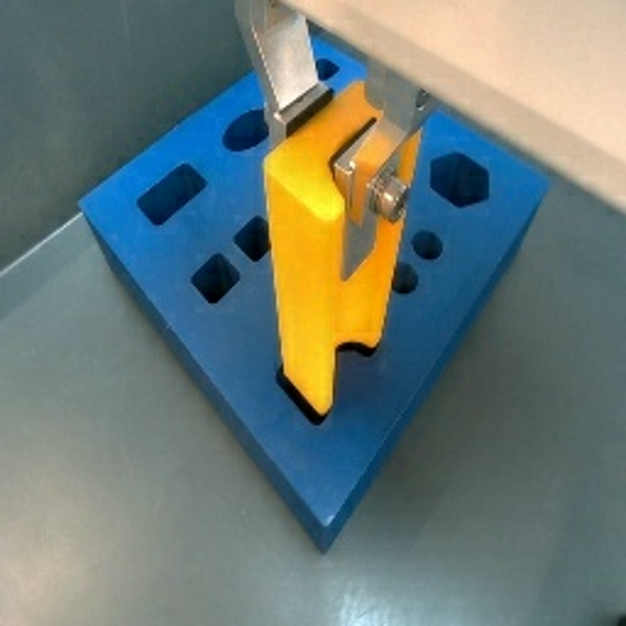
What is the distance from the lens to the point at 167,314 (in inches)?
8.41

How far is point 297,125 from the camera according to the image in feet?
0.404

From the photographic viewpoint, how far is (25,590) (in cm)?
19.9

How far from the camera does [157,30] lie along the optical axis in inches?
12.78

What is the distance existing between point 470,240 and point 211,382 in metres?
0.165

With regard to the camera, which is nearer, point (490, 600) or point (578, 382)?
point (490, 600)

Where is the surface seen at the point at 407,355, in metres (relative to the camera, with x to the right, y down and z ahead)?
(0.053, 0.017, 0.199)

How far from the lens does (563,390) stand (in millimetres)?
243

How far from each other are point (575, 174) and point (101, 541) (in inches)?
9.57

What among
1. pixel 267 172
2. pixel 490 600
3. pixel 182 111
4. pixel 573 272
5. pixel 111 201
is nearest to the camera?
pixel 267 172

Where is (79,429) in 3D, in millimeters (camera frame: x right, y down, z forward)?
(-143, 55, 238)

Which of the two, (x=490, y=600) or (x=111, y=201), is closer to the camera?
(x=490, y=600)

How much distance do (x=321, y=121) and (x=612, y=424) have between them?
233 millimetres

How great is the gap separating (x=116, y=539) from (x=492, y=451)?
0.220m

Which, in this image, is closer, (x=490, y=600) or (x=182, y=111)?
(x=490, y=600)

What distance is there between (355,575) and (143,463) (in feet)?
0.434

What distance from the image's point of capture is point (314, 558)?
0.667 feet

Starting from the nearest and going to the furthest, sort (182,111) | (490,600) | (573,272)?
1. (490,600)
2. (573,272)
3. (182,111)

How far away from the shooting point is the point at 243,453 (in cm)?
22.9

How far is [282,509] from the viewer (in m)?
0.215

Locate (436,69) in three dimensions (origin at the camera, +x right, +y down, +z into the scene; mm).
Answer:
(24, -34, 71)

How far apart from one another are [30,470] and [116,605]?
0.281 feet

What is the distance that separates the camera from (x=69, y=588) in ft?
0.654
